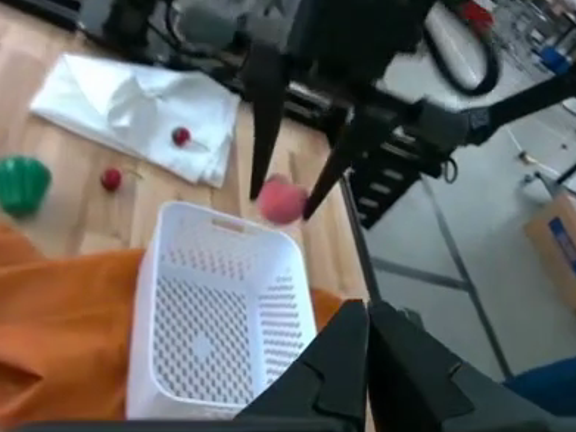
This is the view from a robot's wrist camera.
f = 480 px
- Measuring the gap starting at the gripper and ending at the green pepper at pixel (21, 177), which direction would the ruler point, from the camera's view, left or right? Return JSON.
- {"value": "left"}
- Relative to the green pepper at pixel (21, 177), is the camera's pointing error a rightward one? Return JSON.
- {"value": "yes"}
